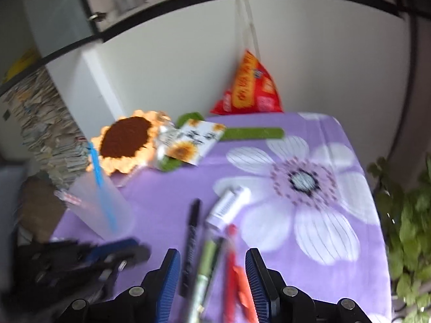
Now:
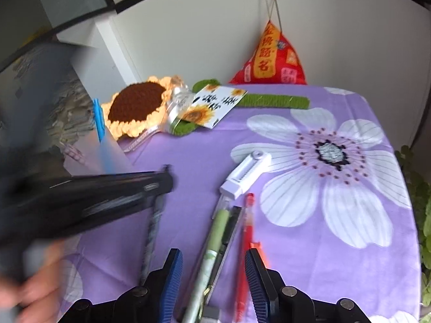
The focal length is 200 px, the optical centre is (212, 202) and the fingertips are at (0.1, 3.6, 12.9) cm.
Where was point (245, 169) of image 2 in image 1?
[226, 204]
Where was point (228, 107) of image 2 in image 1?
[210, 142]
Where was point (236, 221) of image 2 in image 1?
[220, 250]
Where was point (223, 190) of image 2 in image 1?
[208, 223]
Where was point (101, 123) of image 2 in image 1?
[98, 166]
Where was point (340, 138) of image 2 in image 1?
[312, 165]
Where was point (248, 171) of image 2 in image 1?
[229, 205]
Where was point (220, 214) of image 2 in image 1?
[206, 244]
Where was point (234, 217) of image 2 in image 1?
[219, 246]
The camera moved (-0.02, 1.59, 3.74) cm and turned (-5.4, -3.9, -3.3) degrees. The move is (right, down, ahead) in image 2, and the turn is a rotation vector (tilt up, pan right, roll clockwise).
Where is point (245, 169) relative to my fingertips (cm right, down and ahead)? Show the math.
Same point in image 1: (226, 204)
Lens distortion: small
Corrected for the turn = (226, 204) rotated by (5.4, 3.9, 3.3) degrees = (240, 186)
Disparity in y = 186 - 169 = 17 px
Pixels from centre = 186 - 202 = -16 px
Depth = (focal length * move down - pixels from centre * move ahead) / disparity = (200 * 1.59 - (-16) * 3.74) / 17 = (318 - (-59.84)) / 17 = 377.84 / 17 = 22.2 cm
Right of the camera = (x - centre x) * depth / focal length = (245 - 212) * 22.2 / 200 = 3.7 cm
Down from the camera = (y - centre y) * depth / focal length = (169 - 202) * 22.2 / 200 = -3.7 cm
From the fingertips = (right, down, depth) - fingertips = (3.7, -3.7, 22.2) - (0.1, 3.6, 12.9) = (3.6, -7.3, 9.3) cm
If I closed now, would that point be between the fingertips? no
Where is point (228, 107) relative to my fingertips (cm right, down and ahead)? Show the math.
Same point in image 1: (210, 142)
Lens distortion: too large to triangulate
Depth ≈ 29.0 cm
Right of the camera ≈ 2.6 cm
Down from the camera ≈ -15.0 cm
From the fingertips = (right, down, depth) - fingertips = (2.6, -15.0, 29.0) - (0.1, 3.6, 12.9) = (2.5, -18.6, 16.1) cm
If I closed now, would that point be between the fingertips? no
